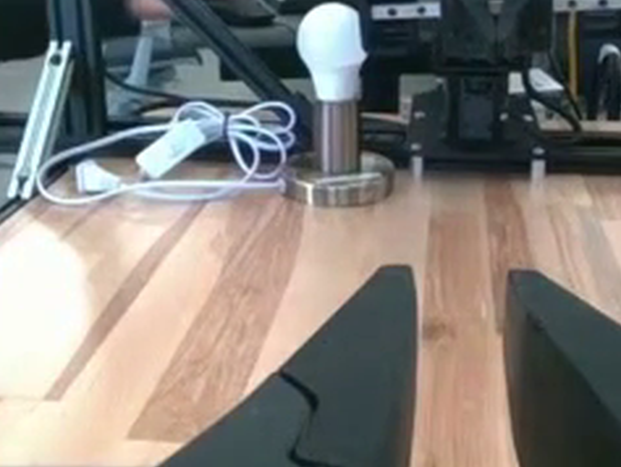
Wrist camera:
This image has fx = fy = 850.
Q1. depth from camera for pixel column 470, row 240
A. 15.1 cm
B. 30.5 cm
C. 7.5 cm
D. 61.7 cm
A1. D

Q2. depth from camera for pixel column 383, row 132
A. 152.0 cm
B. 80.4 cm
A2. B

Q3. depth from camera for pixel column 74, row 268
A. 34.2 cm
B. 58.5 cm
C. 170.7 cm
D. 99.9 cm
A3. B

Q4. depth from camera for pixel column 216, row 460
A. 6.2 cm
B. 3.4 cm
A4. A

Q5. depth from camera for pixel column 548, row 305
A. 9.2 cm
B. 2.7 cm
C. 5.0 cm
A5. A

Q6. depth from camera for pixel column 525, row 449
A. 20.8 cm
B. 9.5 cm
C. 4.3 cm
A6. B

